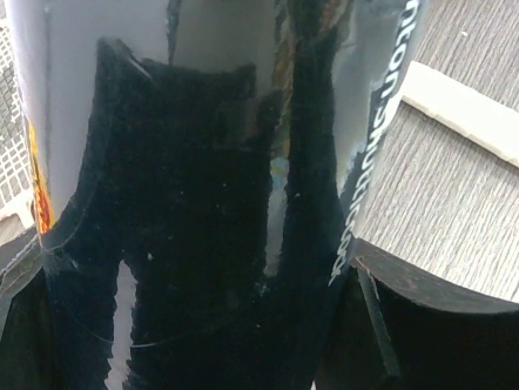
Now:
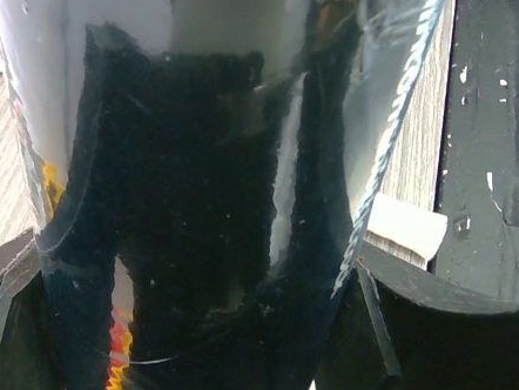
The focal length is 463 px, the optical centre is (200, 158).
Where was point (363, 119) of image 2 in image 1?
moved
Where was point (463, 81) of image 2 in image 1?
out of view
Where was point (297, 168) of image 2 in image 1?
moved
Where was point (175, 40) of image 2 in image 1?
moved
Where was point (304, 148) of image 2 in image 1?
moved
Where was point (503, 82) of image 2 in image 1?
out of view
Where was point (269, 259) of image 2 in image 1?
moved
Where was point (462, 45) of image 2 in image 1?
out of view
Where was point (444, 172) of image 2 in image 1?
out of view
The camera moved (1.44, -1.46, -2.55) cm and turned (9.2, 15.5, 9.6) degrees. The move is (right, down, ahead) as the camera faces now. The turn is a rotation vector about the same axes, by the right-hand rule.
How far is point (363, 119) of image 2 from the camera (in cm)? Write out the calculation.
Match in image 1: it moved, so can't triangulate
Depth ≈ 6.2 cm
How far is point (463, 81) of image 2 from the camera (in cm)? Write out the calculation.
Match in image 1: out of view, so can't triangulate
Depth ≈ 36.8 cm
